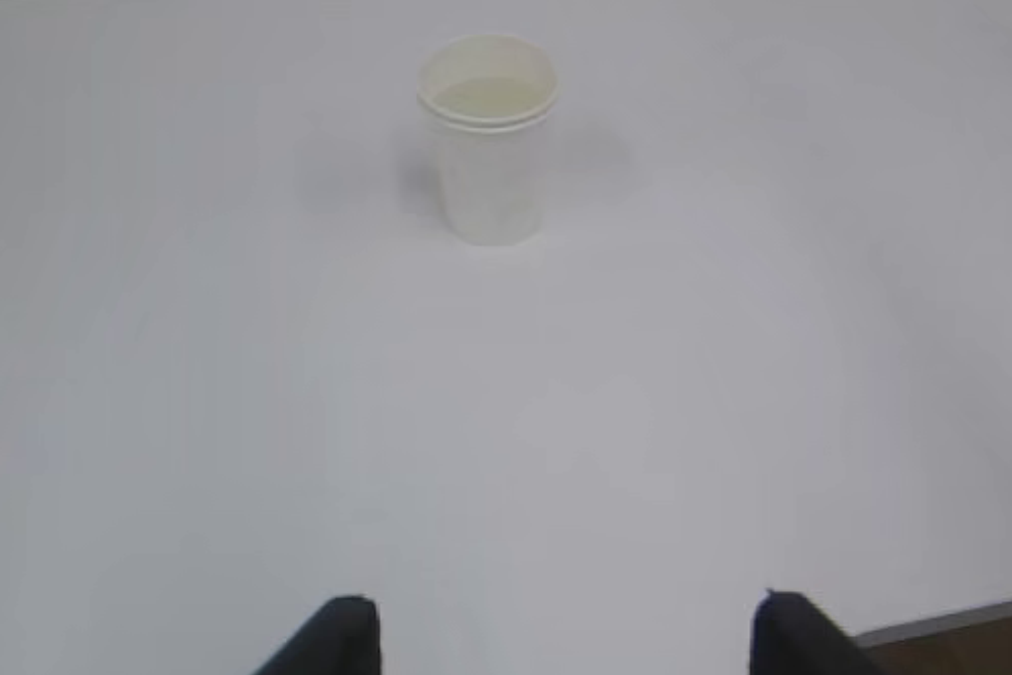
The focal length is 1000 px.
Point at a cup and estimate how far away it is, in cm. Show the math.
Pixel: (490, 86)
Endpoints: (488, 35), (488, 244)
Apparent span = 244 − 35 = 209 px
Real span ≈ 10.5 cm
Distance from the camera = focal length × real span ÷ apparent span = 1000 × 10.5 ÷ 209 = 50.2 cm
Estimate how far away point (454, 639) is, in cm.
39.4
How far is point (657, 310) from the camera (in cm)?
50.6
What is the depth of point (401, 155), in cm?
58.4
